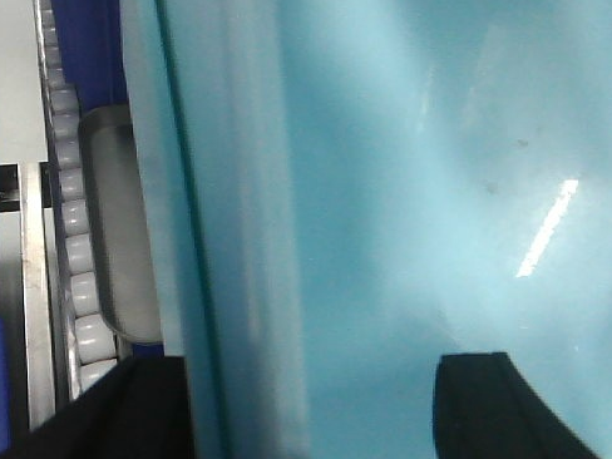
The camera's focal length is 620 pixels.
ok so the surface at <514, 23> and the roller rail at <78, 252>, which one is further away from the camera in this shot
roller rail at <78, 252>
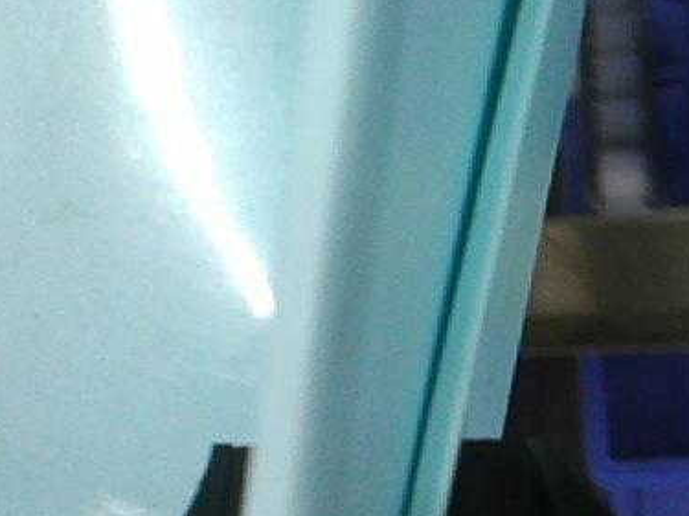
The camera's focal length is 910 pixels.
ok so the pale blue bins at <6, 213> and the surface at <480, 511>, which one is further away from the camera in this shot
pale blue bins at <6, 213>
